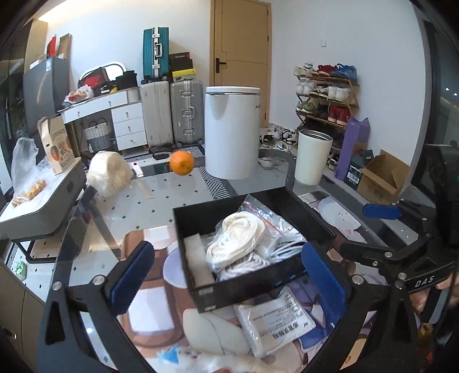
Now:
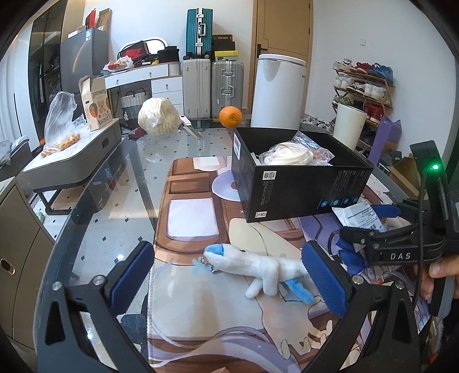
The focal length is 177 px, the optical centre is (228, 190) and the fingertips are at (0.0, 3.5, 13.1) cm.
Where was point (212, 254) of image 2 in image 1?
[169, 363]
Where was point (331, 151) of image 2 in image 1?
[285, 218]
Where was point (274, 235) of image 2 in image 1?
[226, 324]
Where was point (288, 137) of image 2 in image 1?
[235, 206]
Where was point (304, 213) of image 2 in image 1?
[257, 294]
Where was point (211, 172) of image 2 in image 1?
[161, 251]
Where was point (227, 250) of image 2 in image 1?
[181, 360]
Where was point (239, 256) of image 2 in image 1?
[192, 363]
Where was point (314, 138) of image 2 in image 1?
[267, 200]
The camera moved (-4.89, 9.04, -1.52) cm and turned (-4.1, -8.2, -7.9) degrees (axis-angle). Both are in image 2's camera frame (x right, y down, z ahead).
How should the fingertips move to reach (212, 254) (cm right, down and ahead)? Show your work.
Same point in image 1: (169, 363)
Lens distortion: too large to triangulate
Depth by eye ≈ 12.6 cm
Right of the camera ≈ -1.2 cm
Down from the camera ≈ 4.8 cm
From the fingertips = (right, down, depth) - fingertips = (-1.2, 4.8, 12.6) - (0.0, 3.5, 13.1) = (-1.2, 1.3, -0.5) cm
Between the fingers? maybe
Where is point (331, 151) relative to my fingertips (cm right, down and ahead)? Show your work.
Same point in image 1: (285, 218)
Lens distortion: too large to triangulate
Depth by eye ≈ 26.0 cm
Right of the camera ≈ 17.6 cm
Down from the camera ≈ -6.7 cm
From the fingertips = (right, down, depth) - fingertips = (17.6, -6.7, 26.0) - (0.0, 3.5, 13.1) = (17.6, -10.2, 12.9) cm
Between the fingers? no
